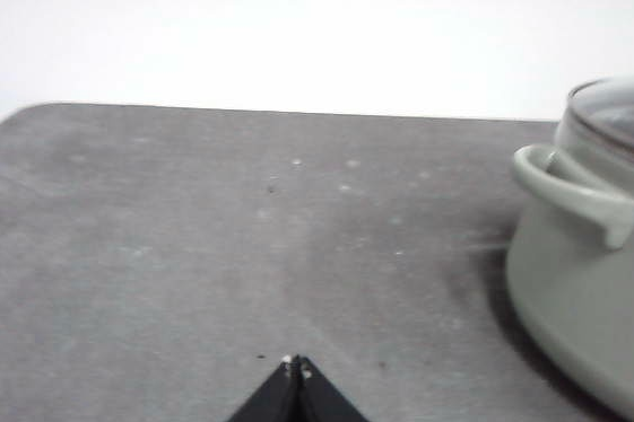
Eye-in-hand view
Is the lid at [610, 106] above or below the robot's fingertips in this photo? Above.
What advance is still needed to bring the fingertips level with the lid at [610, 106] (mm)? 208 mm.
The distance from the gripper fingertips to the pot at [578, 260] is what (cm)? 19.6 cm.
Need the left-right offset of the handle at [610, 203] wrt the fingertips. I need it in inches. 5.5 in to the right.
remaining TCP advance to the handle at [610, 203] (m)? 0.110 m.
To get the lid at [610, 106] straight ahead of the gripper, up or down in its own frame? Up.
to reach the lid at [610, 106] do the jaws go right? Yes.
